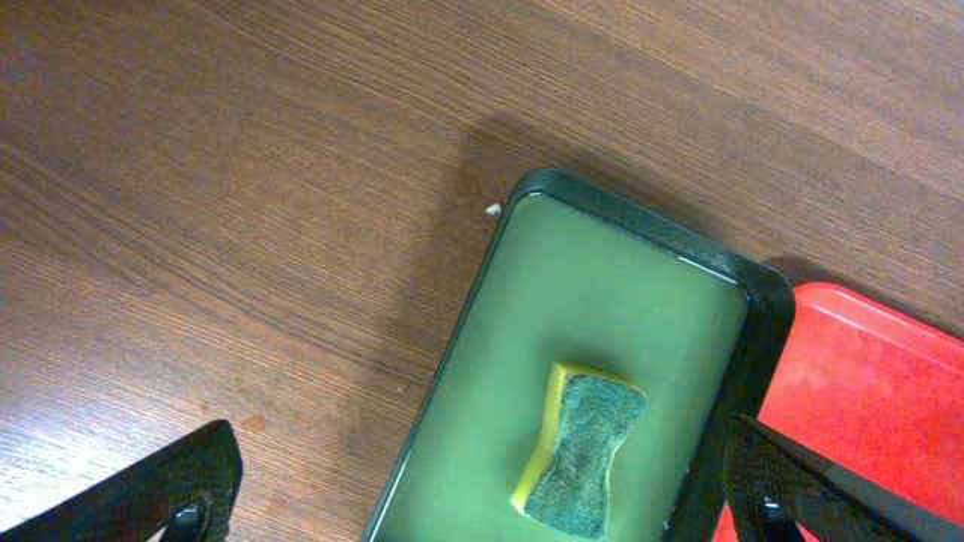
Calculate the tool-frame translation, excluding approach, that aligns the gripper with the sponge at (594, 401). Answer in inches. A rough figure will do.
right: 3 in and down: 5 in
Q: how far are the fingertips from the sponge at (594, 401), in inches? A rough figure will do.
roughly 8 in
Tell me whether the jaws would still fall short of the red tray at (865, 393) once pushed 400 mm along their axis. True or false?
false
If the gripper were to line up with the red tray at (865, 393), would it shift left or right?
right
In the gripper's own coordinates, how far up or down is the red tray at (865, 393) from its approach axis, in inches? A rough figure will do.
down: 6 in
